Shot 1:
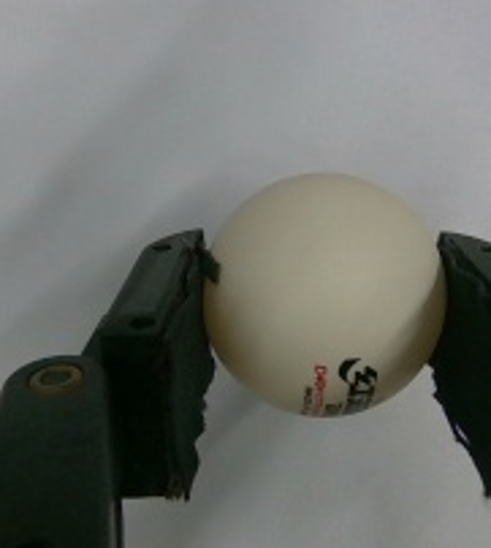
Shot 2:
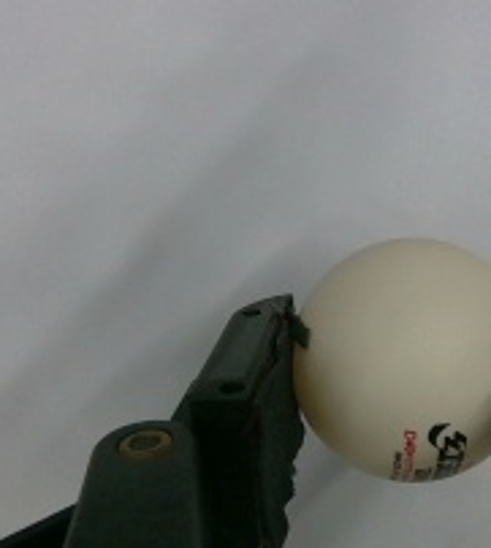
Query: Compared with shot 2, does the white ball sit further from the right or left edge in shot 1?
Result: right
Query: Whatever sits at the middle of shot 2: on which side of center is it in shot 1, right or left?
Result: left
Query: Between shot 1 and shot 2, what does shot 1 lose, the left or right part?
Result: left
